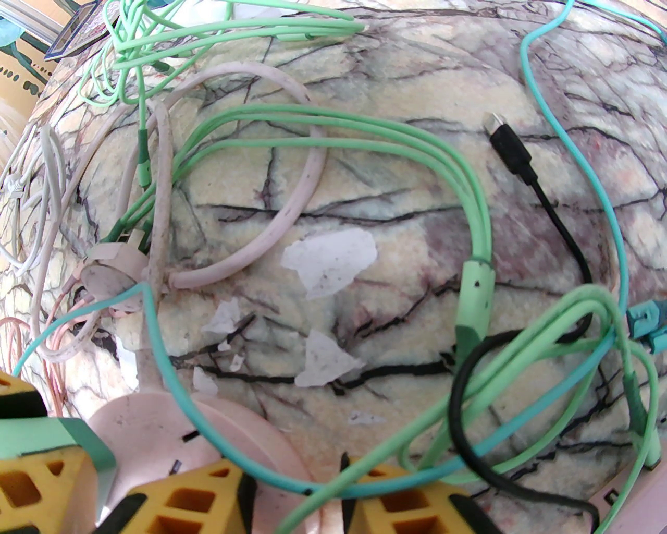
In terms of distance to the camera, between pixel (174, 277) and pixel (21, 242) the larger belongs to pixel (21, 242).
The distance between the camera and pixel (23, 148) comes out to 369 millimeters.
Comparing how far pixel (316, 327) and pixel (171, 220) are from the camera, the nearer is pixel (316, 327).
The real-world distance between pixel (547, 376) and pixel (23, 148) is approximately 614 millimeters.
Looking through the camera, pixel (547, 376) is about 86 millimeters away.
The range from the camera to pixel (547, 175) is 97 millimeters.
